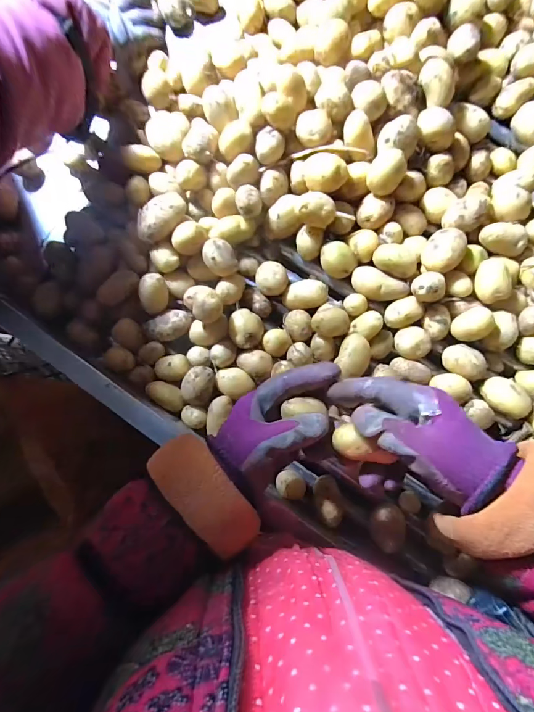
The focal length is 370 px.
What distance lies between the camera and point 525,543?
232mm

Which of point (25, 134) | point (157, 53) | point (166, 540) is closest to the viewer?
point (166, 540)

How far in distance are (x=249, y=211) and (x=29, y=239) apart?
30.3 cm

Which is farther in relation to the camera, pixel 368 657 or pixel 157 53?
pixel 157 53

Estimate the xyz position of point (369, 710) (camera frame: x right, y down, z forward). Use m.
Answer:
(0.044, 0.153, 0.159)

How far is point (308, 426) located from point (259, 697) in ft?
0.54

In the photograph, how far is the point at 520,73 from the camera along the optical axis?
17.41 inches

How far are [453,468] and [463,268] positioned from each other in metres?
0.25

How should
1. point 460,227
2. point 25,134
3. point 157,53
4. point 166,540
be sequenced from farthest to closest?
point 157,53
point 460,227
point 25,134
point 166,540

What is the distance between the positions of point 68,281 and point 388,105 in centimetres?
42.2

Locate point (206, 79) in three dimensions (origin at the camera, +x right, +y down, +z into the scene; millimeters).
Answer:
(-72, -329, 439)

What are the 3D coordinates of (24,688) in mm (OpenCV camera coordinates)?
(-140, 192, 213)

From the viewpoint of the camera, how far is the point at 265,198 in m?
0.43

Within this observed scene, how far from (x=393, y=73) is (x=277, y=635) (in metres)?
0.53

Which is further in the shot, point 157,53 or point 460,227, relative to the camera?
point 157,53

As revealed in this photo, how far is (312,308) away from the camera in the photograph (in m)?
0.43

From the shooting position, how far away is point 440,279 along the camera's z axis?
0.39 meters

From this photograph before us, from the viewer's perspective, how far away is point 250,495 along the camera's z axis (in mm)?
298

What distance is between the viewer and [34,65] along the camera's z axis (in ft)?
1.05

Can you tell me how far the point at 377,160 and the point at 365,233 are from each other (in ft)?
0.25

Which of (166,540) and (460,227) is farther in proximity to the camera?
(460,227)

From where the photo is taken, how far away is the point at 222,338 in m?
0.43

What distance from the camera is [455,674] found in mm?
192
